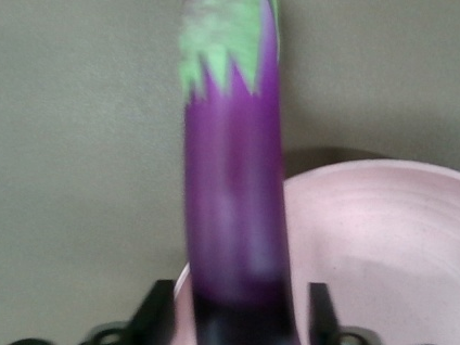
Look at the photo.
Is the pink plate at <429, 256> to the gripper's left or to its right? Right
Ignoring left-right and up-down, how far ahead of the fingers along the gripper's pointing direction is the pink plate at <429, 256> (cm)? 2.9 centimeters
